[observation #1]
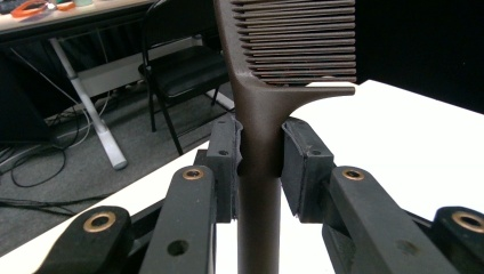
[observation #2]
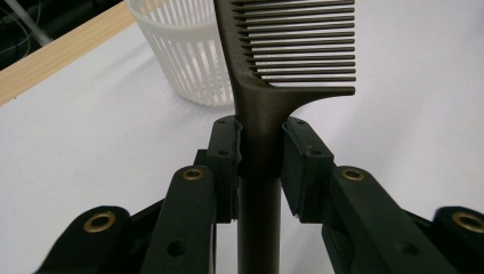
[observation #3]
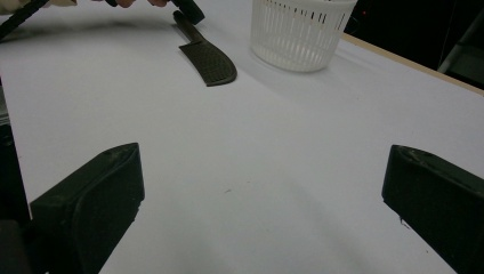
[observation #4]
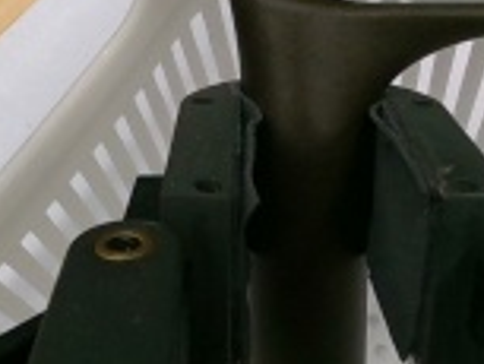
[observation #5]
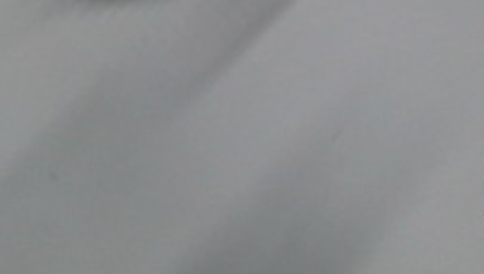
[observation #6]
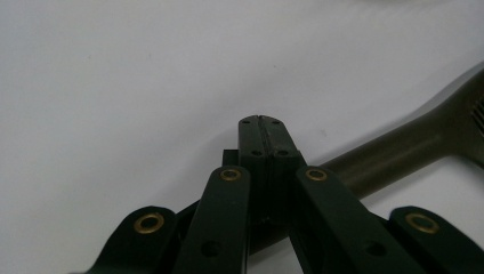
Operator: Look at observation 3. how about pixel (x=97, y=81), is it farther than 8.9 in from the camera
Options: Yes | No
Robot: Yes
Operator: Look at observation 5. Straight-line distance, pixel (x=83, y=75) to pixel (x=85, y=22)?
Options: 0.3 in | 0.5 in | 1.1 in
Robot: 1.1 in
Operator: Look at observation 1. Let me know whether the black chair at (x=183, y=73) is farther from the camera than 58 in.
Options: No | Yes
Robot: No
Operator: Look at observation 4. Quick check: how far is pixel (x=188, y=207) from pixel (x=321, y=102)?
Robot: 1.1 in
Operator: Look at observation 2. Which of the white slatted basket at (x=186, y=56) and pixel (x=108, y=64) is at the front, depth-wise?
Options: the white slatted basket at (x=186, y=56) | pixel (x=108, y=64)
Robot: the white slatted basket at (x=186, y=56)
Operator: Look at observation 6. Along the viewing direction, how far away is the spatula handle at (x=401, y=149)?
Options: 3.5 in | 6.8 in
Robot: 3.5 in
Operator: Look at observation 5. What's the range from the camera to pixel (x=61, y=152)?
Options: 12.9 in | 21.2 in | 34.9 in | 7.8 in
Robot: 7.8 in
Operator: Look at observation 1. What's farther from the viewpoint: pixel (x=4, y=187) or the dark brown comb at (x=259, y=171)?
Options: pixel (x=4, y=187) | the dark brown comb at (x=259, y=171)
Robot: pixel (x=4, y=187)
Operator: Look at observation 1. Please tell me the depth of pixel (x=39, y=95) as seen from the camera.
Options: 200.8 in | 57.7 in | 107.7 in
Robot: 57.7 in
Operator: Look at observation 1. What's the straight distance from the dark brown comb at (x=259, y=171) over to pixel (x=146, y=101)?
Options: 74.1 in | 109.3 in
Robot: 74.1 in
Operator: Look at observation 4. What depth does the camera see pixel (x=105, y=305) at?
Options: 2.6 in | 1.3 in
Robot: 2.6 in
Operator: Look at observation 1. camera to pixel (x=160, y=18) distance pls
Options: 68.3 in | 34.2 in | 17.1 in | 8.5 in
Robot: 34.2 in
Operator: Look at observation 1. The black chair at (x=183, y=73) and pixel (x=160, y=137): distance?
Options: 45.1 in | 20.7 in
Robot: 20.7 in
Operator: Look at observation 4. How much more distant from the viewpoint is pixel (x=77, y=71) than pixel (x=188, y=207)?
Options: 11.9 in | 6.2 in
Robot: 6.2 in
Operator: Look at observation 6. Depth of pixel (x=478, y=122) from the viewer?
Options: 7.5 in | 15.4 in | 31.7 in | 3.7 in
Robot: 3.7 in
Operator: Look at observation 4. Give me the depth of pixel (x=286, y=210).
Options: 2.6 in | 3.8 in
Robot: 3.8 in
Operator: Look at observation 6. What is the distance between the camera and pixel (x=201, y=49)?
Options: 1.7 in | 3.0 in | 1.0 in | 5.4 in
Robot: 5.4 in
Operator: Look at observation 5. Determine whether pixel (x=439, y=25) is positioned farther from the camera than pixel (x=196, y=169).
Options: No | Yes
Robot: Yes
